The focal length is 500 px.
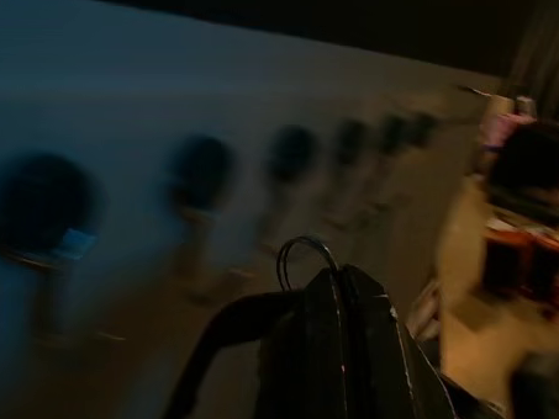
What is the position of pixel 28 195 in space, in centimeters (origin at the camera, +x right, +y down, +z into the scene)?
(-5.2, -0.3, 10.5)

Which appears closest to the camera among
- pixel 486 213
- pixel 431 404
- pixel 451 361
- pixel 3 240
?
pixel 431 404

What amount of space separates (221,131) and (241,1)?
0.036m

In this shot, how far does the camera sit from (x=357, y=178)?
0.231m

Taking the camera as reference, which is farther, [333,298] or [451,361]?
[451,361]

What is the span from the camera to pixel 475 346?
577mm

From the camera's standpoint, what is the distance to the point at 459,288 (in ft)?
2.317

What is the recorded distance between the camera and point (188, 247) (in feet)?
0.487

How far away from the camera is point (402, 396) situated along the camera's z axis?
71 millimetres

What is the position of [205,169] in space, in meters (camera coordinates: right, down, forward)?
(-0.021, -0.012, 0.145)

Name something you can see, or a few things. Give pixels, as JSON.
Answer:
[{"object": "key ring", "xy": [307, 252]}, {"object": "person", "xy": [548, 162]}]

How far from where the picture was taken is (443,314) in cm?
63.7

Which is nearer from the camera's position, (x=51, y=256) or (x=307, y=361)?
(x=307, y=361)

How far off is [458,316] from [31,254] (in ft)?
2.033

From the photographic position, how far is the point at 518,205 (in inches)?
38.75

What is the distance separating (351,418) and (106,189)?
79 mm

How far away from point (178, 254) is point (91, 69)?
0.058 meters

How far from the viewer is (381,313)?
8.8 cm
